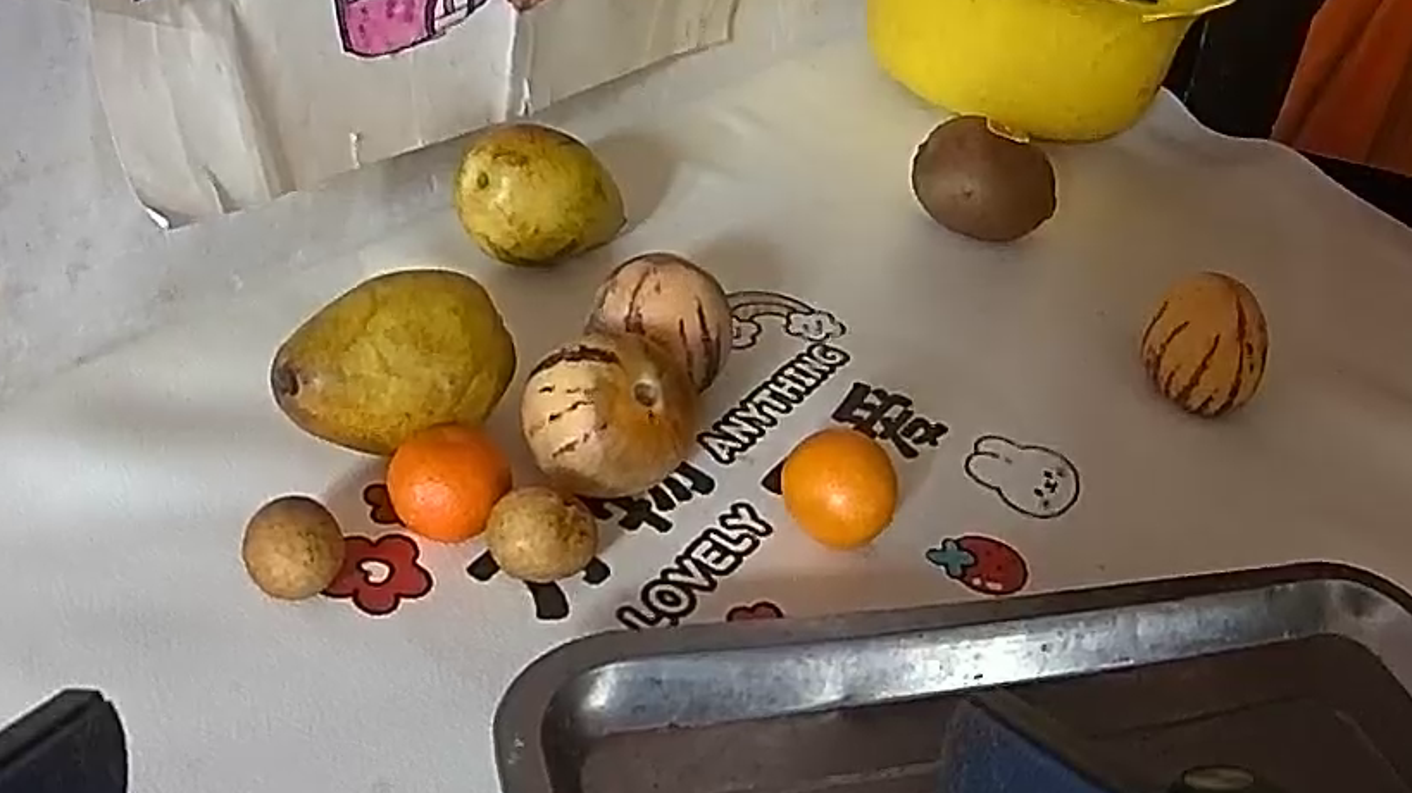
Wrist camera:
What's the camera's distance to the brown round fruit near 604,407? In mm, please. Leave out the unit.
354
Can I get the width of the brown round fruit near 604,407? In mm, please. Leave out the unit.
51
What distance is the yellow plastic bowl near 1035,57 from the camera at? In mm, please. Leave out the unit.
579
